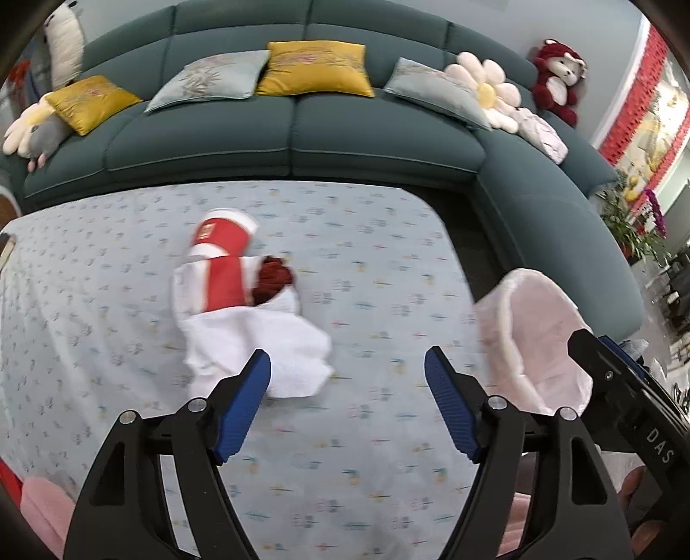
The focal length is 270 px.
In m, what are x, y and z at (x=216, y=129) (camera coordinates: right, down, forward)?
(-0.397, -0.464, 0.651)

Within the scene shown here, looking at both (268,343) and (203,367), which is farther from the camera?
(268,343)

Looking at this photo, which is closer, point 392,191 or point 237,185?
point 237,185

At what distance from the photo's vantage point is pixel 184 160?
2.187 feet

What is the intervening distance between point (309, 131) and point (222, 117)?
29.0 centimetres

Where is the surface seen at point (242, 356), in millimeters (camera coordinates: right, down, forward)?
(-90, 66, 212)

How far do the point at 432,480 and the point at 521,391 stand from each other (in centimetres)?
14.8

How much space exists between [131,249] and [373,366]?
38.2 cm

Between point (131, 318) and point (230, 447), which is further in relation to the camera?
point (131, 318)

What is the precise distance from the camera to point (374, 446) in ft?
0.753

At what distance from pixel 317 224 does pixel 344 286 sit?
4.36 inches

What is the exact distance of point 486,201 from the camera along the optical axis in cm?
81.5

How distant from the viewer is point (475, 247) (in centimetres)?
107.0

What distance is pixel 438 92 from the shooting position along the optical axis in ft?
2.521

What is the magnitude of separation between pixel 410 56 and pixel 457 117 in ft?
1.635

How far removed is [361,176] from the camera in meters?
0.865

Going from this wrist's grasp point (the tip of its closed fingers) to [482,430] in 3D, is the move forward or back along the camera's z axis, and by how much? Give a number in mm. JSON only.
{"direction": "back", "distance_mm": 65}

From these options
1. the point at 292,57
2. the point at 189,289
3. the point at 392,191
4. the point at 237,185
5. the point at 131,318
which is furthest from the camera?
the point at 292,57

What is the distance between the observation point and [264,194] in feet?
1.322

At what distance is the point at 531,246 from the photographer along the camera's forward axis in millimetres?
622

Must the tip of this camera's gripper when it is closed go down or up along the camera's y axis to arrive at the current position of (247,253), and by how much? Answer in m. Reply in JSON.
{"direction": "up", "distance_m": 0.071}

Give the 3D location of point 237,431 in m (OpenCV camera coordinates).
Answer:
(-0.037, 0.052, 0.075)

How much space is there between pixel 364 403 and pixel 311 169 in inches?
29.76

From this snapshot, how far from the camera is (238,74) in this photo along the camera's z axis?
67.6cm

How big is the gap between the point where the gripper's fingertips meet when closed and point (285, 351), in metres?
0.121

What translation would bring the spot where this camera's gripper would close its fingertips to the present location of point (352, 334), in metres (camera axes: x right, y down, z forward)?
(0.007, 0.027, 0.166)

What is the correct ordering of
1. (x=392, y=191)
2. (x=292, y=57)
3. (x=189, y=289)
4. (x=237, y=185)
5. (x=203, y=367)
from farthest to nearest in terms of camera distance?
(x=292, y=57), (x=392, y=191), (x=237, y=185), (x=189, y=289), (x=203, y=367)
